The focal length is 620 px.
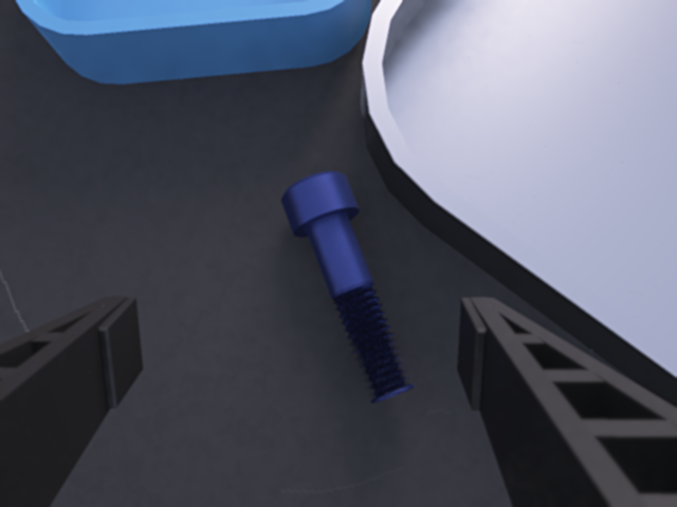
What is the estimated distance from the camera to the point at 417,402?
0.533ft

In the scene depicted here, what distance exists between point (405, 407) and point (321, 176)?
0.06 meters

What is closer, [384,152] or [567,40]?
[384,152]

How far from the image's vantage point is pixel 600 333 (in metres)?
0.15

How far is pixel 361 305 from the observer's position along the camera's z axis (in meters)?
0.15

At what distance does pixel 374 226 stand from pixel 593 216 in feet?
0.20

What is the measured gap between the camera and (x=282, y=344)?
0.545 ft

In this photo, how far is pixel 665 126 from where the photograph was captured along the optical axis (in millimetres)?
176

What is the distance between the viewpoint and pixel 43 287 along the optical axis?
17.0 centimetres

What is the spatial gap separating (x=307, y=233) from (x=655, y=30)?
11.9cm

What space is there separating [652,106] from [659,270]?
0.157ft

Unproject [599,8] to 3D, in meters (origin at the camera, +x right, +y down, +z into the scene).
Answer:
(0.077, -0.072, 0.184)

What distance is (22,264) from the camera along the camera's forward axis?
0.564 feet

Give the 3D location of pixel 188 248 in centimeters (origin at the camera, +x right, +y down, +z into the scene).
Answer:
(-4.1, -0.1, 17.2)

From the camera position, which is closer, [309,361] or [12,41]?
[309,361]

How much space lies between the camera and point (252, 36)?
16.6 centimetres
